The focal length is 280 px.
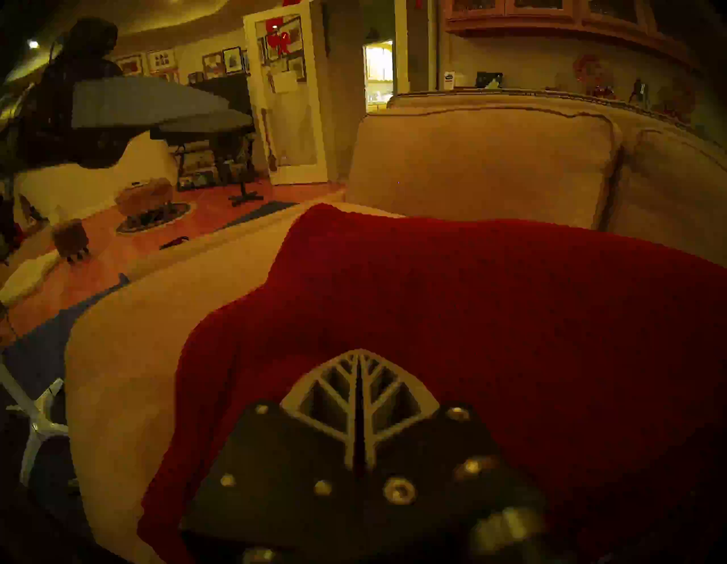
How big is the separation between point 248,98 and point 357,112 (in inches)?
59.96

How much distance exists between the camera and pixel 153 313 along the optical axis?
357mm

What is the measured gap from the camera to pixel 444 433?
0.222 feet

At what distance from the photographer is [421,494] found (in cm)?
5.1

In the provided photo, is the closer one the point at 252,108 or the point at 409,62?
the point at 409,62

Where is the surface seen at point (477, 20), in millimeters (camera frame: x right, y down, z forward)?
(729, -1584, 1379)

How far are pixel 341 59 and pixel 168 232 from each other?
9.002 ft

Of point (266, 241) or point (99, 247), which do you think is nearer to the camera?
point (266, 241)

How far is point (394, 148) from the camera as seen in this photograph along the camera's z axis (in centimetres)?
65.8

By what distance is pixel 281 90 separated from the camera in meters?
3.11

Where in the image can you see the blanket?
(472, 295)

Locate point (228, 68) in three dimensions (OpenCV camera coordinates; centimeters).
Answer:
(-195.1, -316.3, 363.0)

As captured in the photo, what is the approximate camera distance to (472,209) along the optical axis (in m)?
0.53

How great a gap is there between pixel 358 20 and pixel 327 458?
4050mm

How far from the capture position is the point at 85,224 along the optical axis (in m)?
3.19

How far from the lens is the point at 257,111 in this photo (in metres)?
3.20

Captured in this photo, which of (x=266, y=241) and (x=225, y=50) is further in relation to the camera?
(x=225, y=50)
